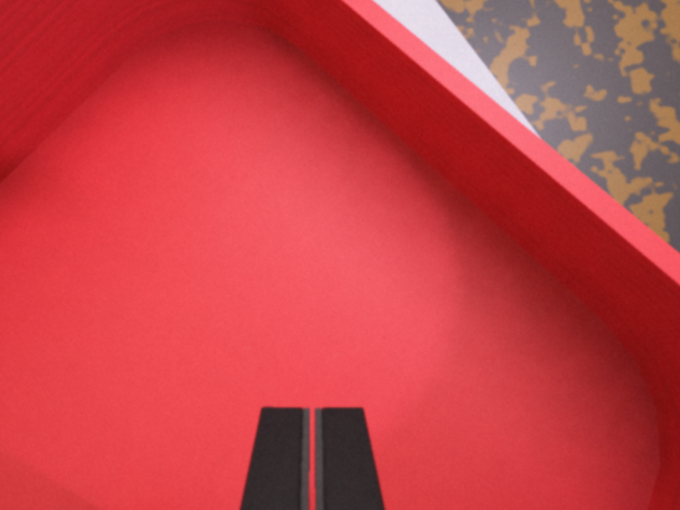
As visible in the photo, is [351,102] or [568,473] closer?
[568,473]

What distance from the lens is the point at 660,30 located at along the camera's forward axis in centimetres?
20.9

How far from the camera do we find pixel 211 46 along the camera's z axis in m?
0.226

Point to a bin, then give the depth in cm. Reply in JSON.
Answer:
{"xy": [248, 253], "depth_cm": 20.7}

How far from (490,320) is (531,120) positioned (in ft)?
0.240

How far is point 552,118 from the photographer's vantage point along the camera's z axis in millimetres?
208

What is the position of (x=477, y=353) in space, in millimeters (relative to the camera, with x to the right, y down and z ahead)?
(45, 32, 191)

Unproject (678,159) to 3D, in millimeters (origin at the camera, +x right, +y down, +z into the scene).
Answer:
(113, -32, 200)

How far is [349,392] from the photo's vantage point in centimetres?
19.3

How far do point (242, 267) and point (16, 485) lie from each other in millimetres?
115

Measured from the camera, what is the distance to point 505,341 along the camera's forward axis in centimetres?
19.1

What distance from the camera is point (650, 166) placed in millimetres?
200

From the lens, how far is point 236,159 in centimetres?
21.5

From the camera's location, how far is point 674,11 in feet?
0.689

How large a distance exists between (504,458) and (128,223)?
157mm

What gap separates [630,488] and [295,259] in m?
0.128
